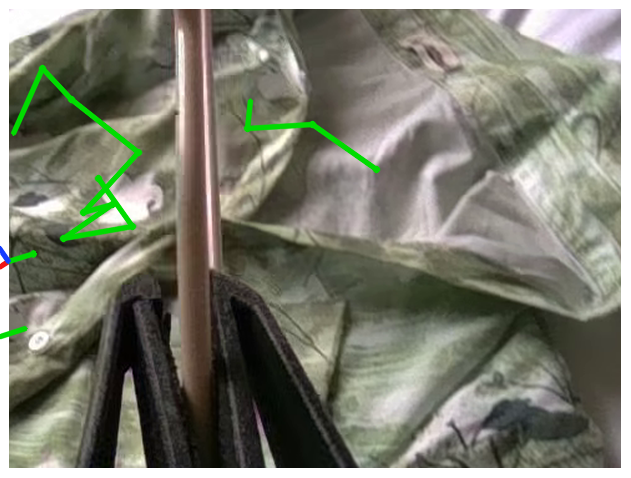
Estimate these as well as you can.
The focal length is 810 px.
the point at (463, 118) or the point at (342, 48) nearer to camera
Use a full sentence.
In the comparison between the point at (463, 118) and the point at (342, 48), the closer to the camera is the point at (463, 118).
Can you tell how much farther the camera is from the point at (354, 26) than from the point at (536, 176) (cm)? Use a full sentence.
The additional distance from the camera to the point at (354, 26), beyond the point at (536, 176), is 10.0 cm.
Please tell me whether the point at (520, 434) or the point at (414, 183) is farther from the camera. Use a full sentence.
Checking the point at (520, 434) against the point at (414, 183), the farther from the camera turns out to be the point at (414, 183).
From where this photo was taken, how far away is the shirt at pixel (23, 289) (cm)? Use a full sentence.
Along the camera's viewing axis, the shirt at pixel (23, 289) is 43.1 cm out.
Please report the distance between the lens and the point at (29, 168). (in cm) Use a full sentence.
By my estimate, the point at (29, 168) is 48.0 cm from the camera.
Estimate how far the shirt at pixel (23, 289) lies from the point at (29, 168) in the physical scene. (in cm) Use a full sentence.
The point at (29, 168) and the shirt at pixel (23, 289) are 8.8 cm apart.
